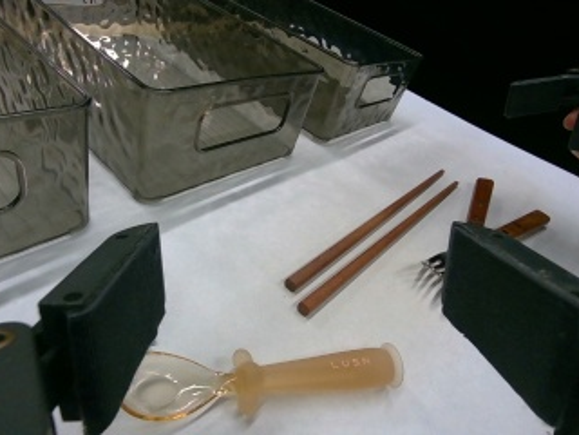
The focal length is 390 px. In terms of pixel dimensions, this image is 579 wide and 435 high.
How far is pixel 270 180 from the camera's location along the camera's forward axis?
304 millimetres

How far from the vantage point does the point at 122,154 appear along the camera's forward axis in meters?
0.23

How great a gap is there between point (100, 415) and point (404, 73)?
423 mm

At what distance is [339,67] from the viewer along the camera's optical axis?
0.33m

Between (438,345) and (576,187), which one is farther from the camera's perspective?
(576,187)

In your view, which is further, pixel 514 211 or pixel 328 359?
pixel 514 211

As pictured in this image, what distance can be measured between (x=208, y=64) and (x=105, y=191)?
0.634 ft

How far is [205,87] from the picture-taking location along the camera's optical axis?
215mm

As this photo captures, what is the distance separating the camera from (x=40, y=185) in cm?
17.4

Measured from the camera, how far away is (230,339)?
189 mm

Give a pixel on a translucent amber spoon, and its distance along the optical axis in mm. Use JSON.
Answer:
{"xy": [270, 379], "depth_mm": 172}

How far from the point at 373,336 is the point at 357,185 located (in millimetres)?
150

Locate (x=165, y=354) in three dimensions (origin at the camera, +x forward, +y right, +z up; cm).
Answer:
(17.3, -5.5, -6.1)

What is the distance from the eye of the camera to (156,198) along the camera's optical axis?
0.24m

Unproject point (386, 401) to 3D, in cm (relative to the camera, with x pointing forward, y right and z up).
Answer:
(19.0, 4.6, -8.8)

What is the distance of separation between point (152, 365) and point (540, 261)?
151 mm

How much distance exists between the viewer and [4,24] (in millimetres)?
204
